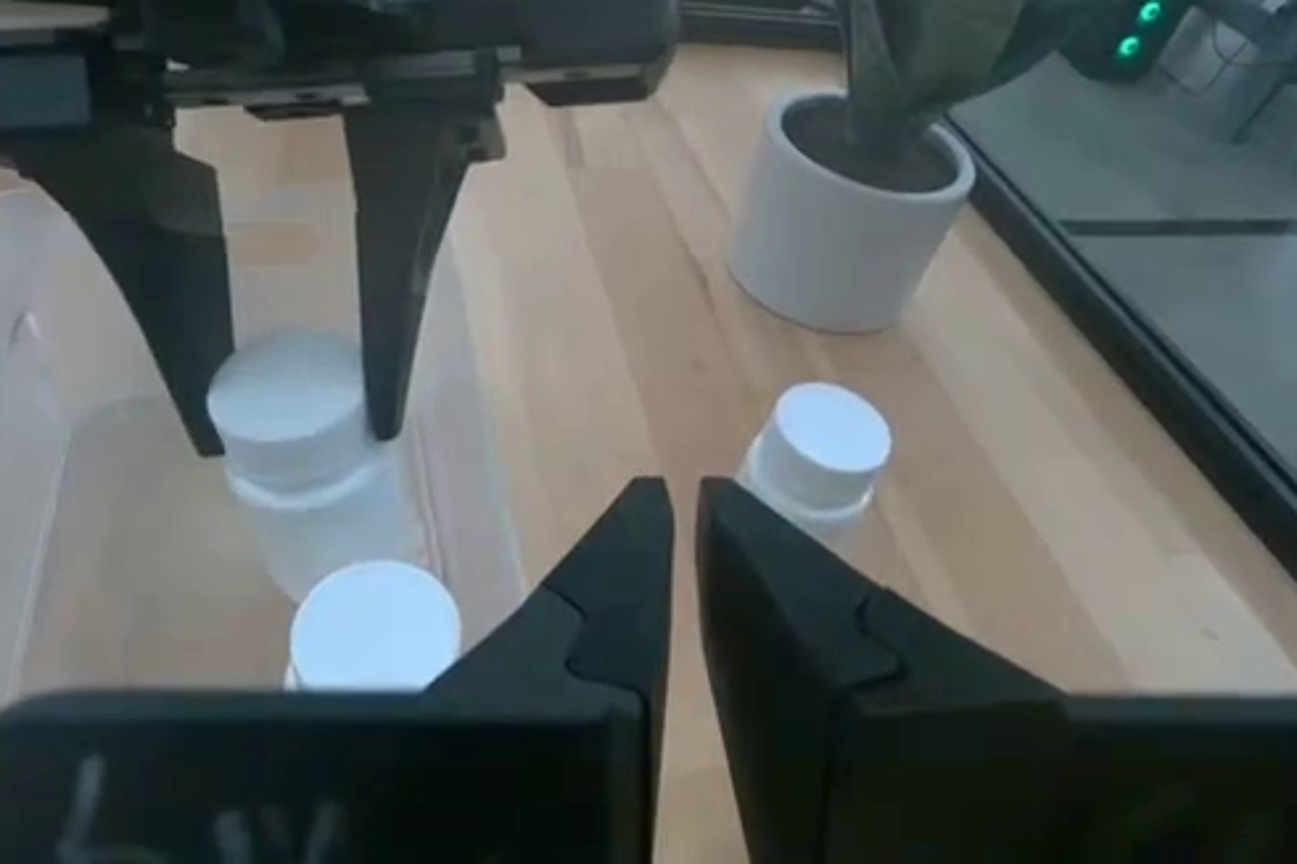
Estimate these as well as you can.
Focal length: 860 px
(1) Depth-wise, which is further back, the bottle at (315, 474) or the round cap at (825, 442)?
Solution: the round cap
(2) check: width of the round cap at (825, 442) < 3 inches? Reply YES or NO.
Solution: YES
